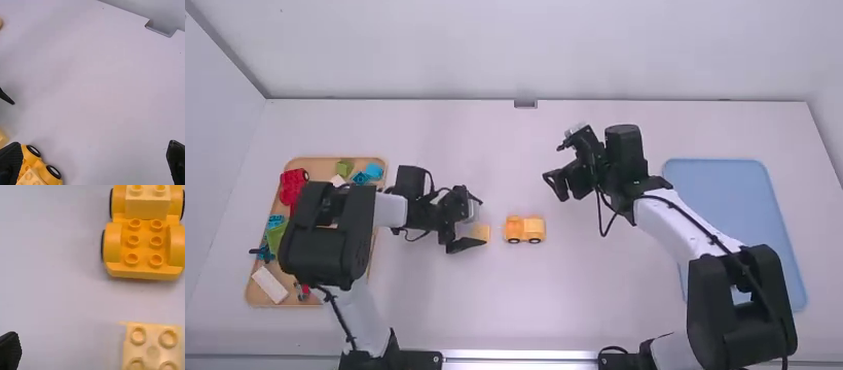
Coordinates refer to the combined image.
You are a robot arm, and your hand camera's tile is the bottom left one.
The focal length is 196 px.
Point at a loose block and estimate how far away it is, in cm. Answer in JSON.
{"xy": [153, 353], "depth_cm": 10.5}
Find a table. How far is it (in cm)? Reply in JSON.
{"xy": [40, 274], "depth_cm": 15.8}
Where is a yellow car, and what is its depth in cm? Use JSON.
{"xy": [144, 269], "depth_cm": 13.1}
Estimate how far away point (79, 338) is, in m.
0.130
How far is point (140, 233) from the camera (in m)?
0.147
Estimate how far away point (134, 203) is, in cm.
14.1
